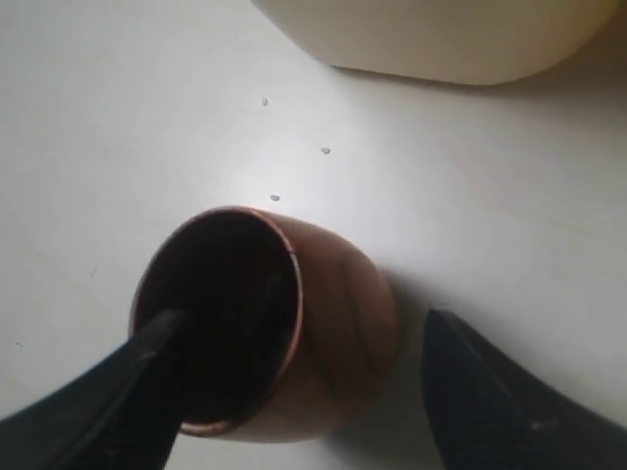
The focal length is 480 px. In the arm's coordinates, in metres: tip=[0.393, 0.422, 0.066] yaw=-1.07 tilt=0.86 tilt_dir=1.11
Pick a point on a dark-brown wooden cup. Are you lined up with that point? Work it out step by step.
Dark-brown wooden cup: pixel (338, 312)
Where the gripper would land, going straight down: (339, 345)
Error right in the image ≈ -0.002 m
Error up in the image ≈ 0.009 m
Image right, in the arm's axes = (cos(yaw), sin(yaw)) = (cos(-1.07), sin(-1.07)) = (0.480, -0.877)
Image up, in the arm's axes = (-sin(yaw), cos(yaw)) = (0.877, 0.480)
Move = error right × image right + error up × image up = -0.002 × (0.480, -0.877) + 0.009 × (0.877, 0.480) = (0.007, 0.006) m
New position = tip + move = (0.393, 0.422) + (0.007, 0.006) = (0.400, 0.428) m
Distance to move = √(0.007² + 0.006²) = 0.009 m
Lined up (within 0.02 m)? 0.009 < 0.02, so yes
